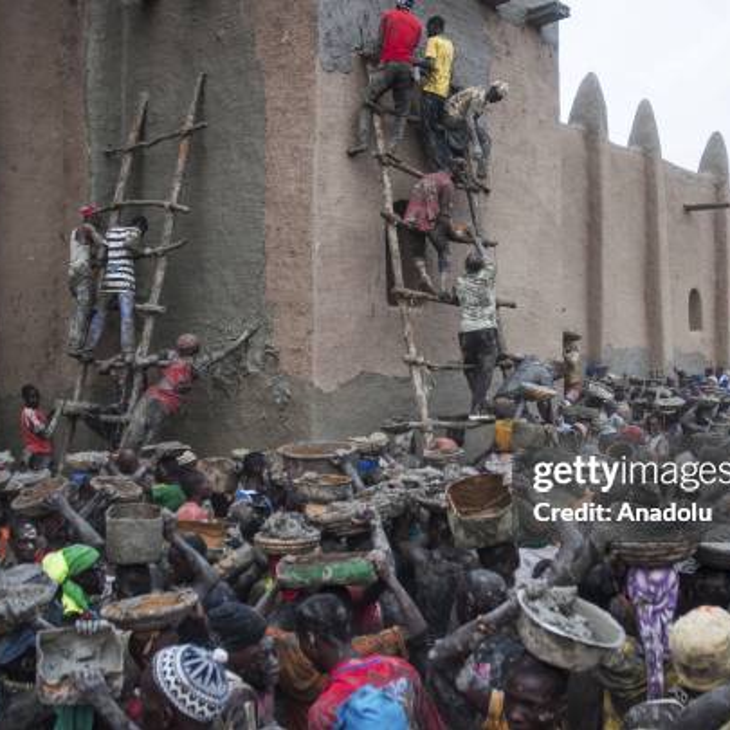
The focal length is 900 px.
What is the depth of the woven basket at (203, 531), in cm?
545.7
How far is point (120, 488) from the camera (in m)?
5.770
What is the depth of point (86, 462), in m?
7.215
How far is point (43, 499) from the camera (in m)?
5.379
